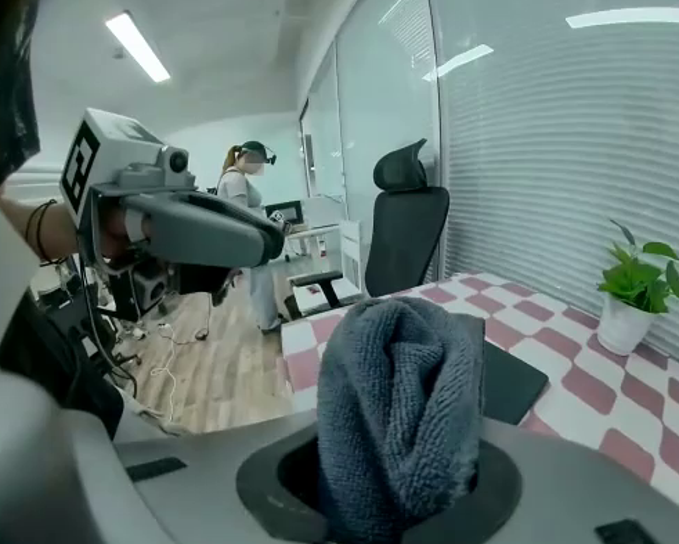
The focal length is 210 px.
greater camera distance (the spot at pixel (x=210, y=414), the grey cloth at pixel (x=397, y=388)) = spot at pixel (x=210, y=414)
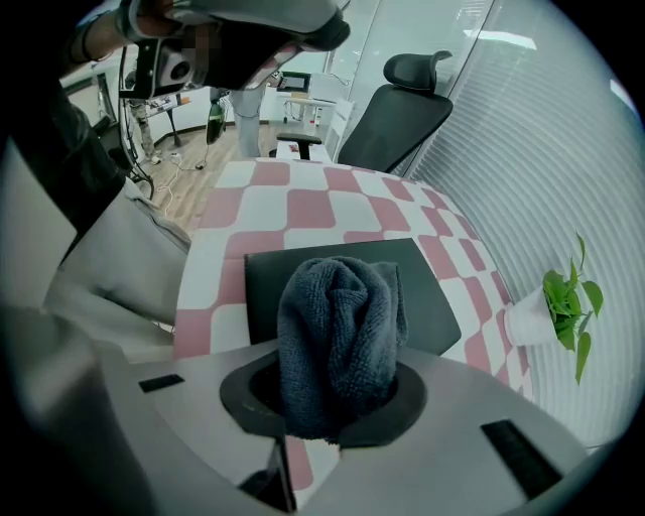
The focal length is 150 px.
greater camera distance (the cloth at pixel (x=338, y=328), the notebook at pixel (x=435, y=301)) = notebook
